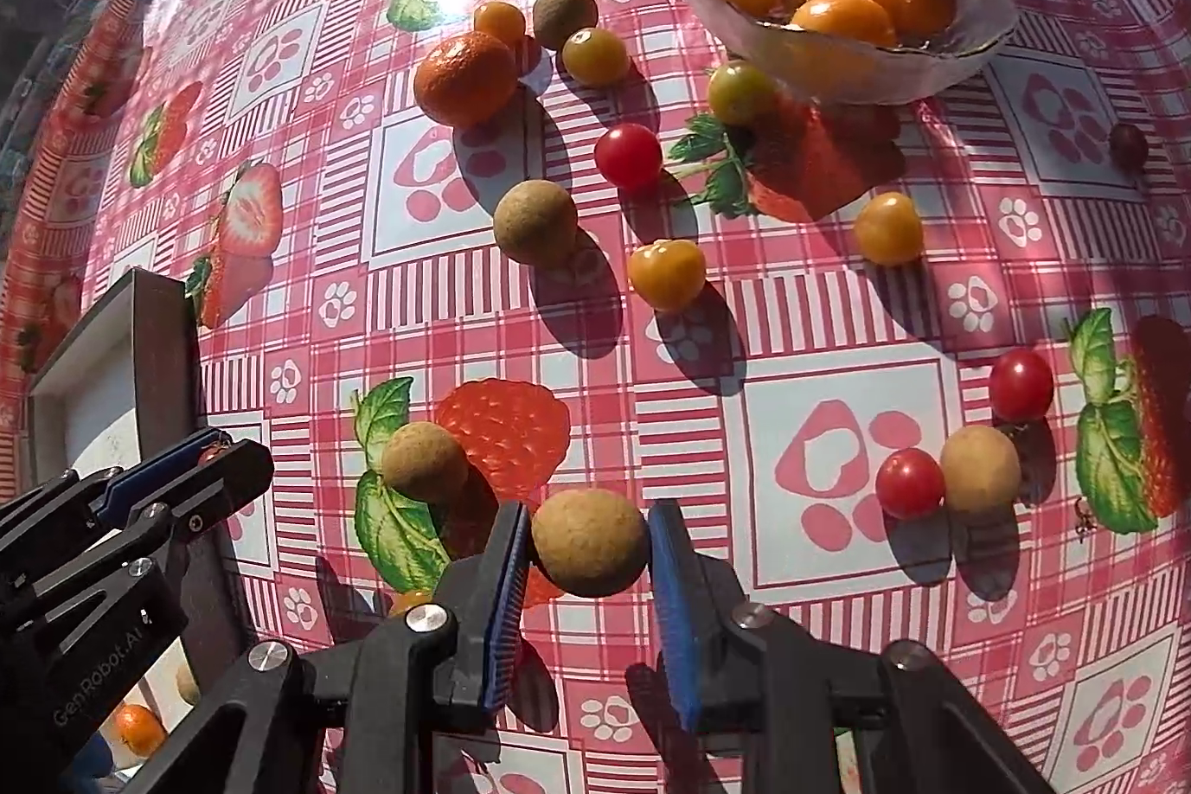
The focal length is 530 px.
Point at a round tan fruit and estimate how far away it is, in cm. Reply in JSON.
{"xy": [591, 541], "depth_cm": 10.5}
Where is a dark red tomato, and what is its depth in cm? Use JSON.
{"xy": [630, 154], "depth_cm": 15.1}
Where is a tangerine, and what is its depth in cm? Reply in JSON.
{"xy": [466, 80], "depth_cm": 15.6}
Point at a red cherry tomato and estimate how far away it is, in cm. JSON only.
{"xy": [908, 478], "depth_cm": 12.2}
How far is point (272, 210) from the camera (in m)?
0.209
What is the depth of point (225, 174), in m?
0.227
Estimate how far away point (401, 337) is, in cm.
18.1
